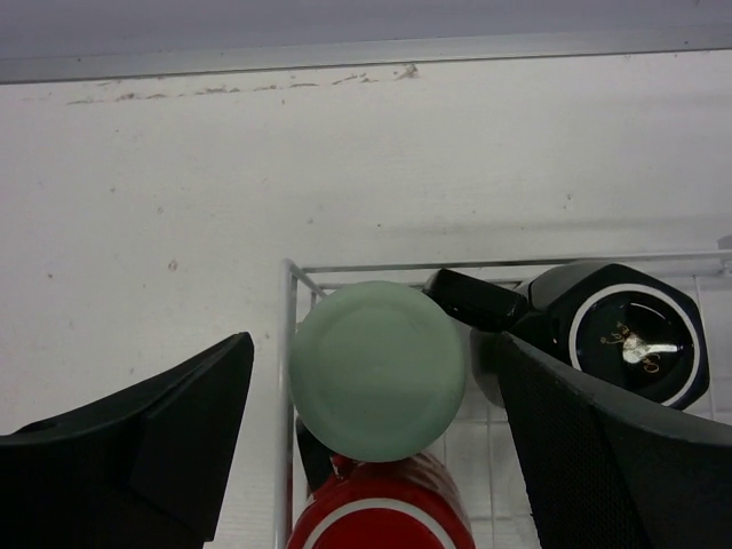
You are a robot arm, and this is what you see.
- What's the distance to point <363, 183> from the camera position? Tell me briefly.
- Estimated at 13.6 inches.
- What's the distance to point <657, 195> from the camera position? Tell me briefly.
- Estimated at 13.1 inches.
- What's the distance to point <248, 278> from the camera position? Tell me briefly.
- Estimated at 13.2 inches.
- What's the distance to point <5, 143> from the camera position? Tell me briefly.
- Estimated at 14.3 inches.
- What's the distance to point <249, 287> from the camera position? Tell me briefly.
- Estimated at 13.2 inches.
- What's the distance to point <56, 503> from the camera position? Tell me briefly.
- Estimated at 2.4 inches.
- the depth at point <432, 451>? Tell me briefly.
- Roughly 12.2 inches from the viewpoint.
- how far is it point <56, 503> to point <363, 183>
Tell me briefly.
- The distance is about 12.0 inches.
